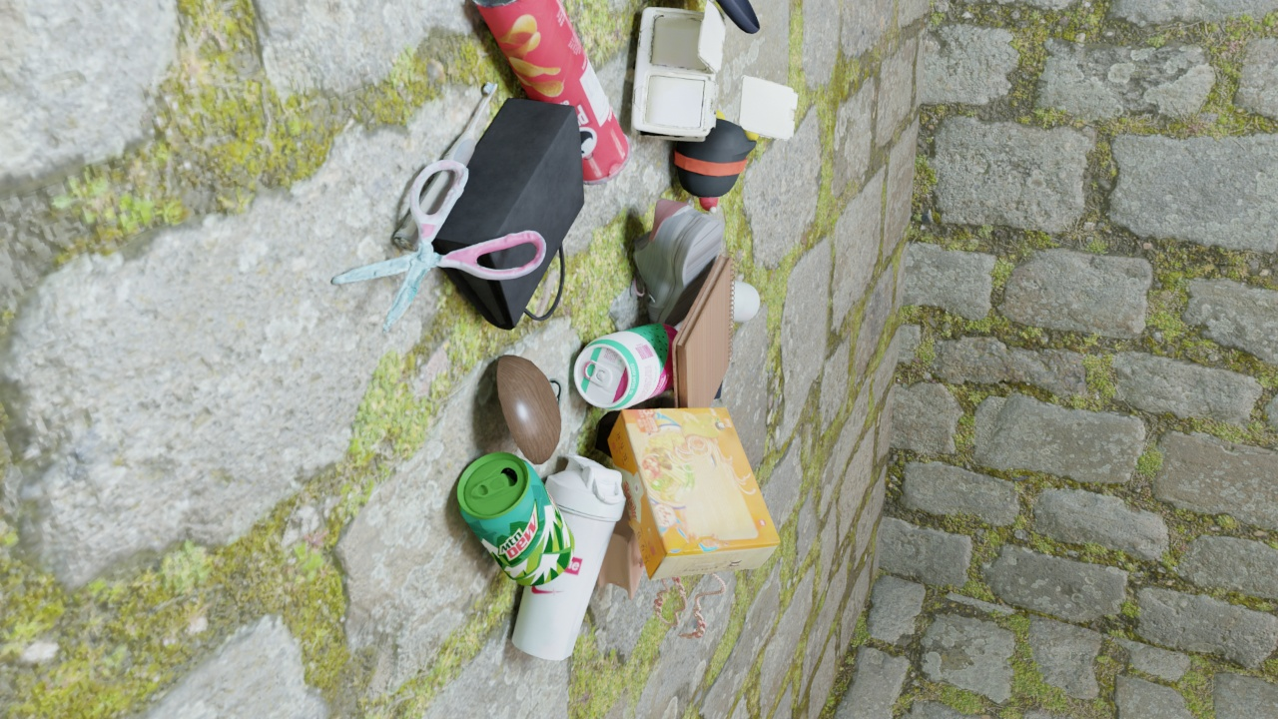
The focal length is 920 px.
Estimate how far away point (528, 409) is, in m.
0.91
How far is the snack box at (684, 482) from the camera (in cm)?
107.6
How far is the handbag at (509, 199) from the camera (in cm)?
88.5
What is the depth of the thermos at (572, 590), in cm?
104.4
